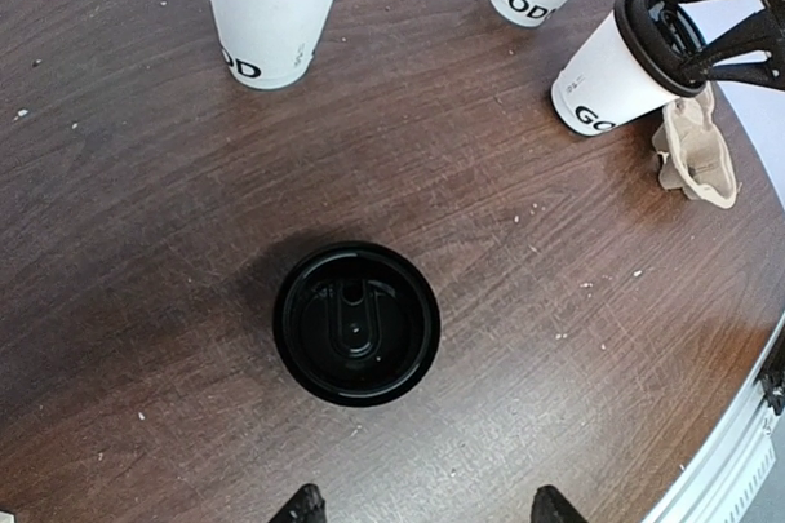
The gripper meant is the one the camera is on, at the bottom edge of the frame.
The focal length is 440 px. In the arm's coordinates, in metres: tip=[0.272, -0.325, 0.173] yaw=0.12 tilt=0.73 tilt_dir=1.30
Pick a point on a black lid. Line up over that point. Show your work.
Black lid: pixel (356, 311)
Where the gripper would land: (341, 434)
Gap right in the picture ≈ 0.005 m
Gap up in the picture ≈ 0.071 m
Picture right, in the arm's axes = (cos(yaw), sin(yaw)) = (cos(0.12), sin(0.12)) = (0.993, 0.120)
Picture up, in the arm's axes = (-sin(yaw), cos(yaw)) = (-0.120, 0.993)
Move = gap right × picture right + gap up × picture up = 0.005 × (0.993, 0.120) + 0.071 × (-0.120, 0.993) = (-0.004, 0.071) m
New position = tip + move = (0.272, -0.325) + (-0.004, 0.071) = (0.268, -0.254) m
Length of the move = √((-0.004)² + 0.071²) = 0.071 m
Lined up before the move (within 0.02 m)? 0.071 ≥ 0.02, so no
